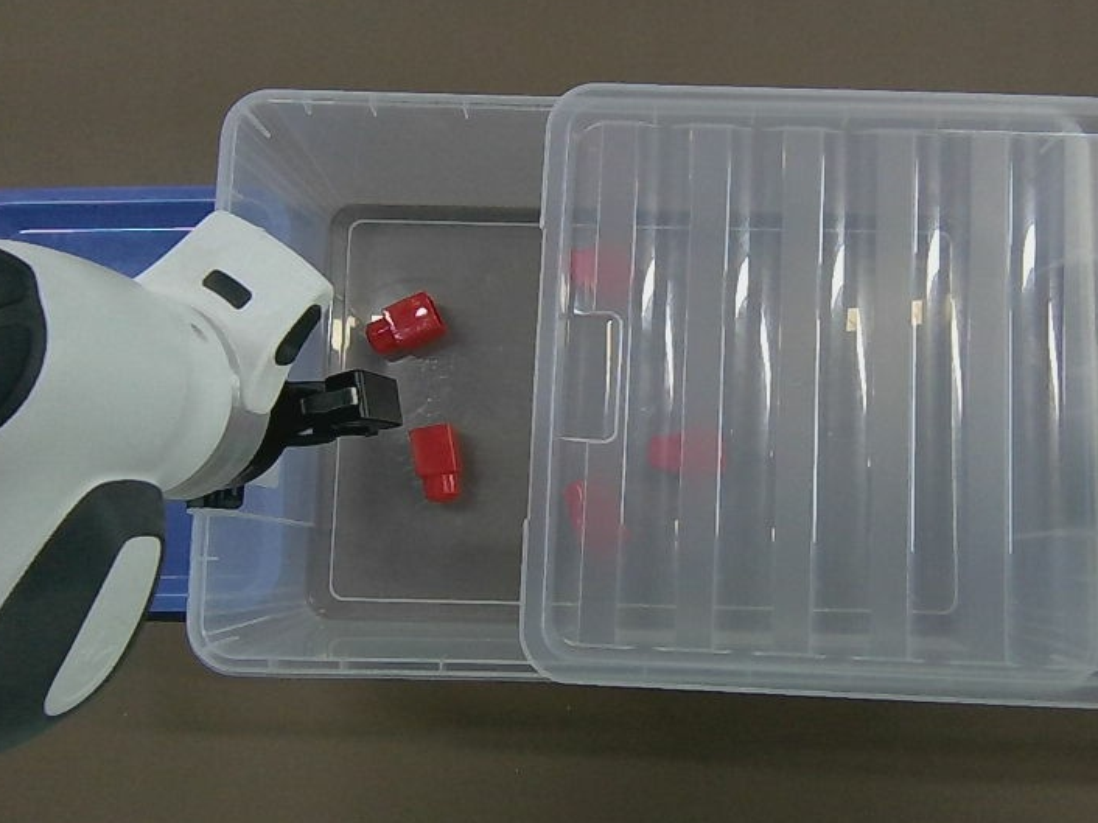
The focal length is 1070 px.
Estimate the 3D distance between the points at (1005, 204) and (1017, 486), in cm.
18.3
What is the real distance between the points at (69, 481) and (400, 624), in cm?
50.8
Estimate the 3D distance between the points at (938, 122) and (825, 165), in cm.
8.1
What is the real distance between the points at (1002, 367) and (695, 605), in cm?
24.8
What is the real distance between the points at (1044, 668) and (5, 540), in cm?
56.9
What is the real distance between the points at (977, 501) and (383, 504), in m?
0.45
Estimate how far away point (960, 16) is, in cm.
89.3
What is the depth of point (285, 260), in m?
0.47
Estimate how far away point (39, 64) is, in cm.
88.8
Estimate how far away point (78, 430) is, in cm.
34.3
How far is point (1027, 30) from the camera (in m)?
0.89
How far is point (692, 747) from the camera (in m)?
0.83
